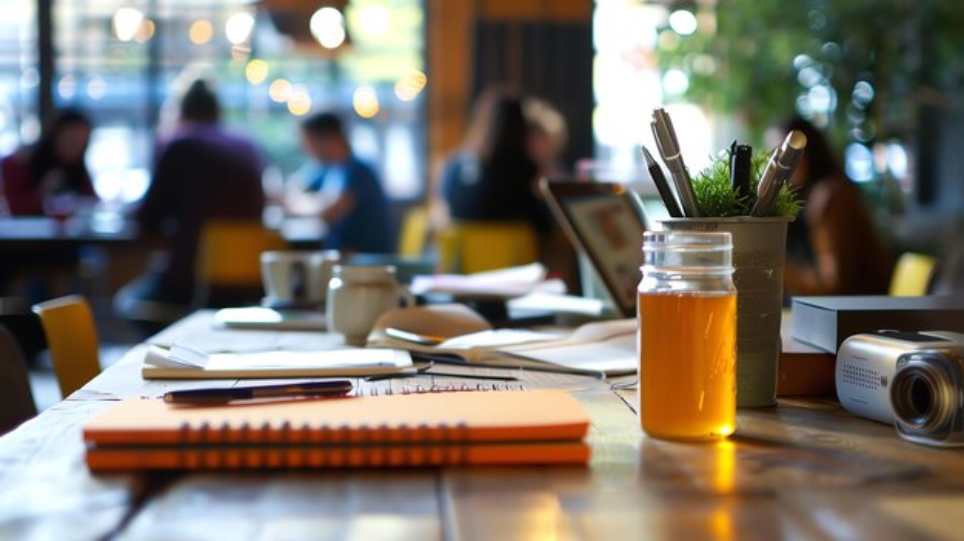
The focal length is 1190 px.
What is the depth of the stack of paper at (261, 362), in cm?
136.1
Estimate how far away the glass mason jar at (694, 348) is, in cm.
99.1
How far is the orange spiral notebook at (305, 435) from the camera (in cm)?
88.7
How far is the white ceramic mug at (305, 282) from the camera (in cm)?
215.2
